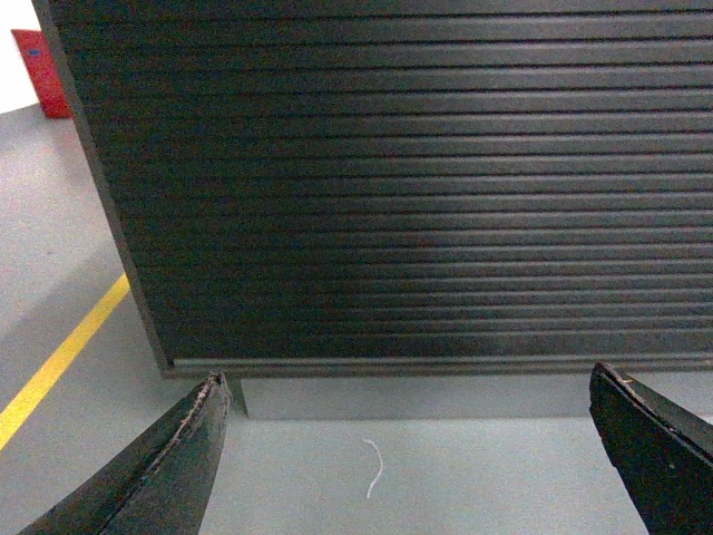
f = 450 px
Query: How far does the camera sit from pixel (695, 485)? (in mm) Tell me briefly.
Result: The camera sees pixel (695, 485) at a depth of 71 mm.
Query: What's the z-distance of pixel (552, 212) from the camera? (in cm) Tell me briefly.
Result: Pixel (552, 212) sits 51.5 cm from the camera.
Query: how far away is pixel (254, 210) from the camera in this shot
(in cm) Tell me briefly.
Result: Pixel (254, 210) sits 51.3 cm from the camera.
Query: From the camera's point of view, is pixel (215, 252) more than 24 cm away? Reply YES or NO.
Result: YES
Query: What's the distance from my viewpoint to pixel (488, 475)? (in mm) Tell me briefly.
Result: The depth of pixel (488, 475) is 686 mm.
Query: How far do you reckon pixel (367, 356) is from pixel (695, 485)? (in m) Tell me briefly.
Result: The real-world distance between pixel (367, 356) and pixel (695, 485) is approximately 0.564 m.
